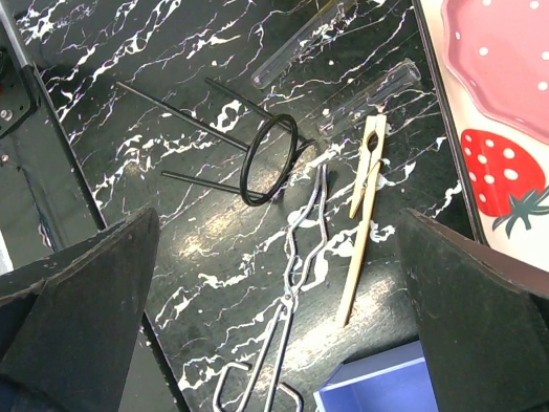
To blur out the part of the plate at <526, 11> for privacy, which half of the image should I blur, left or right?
right
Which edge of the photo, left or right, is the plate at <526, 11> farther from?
left
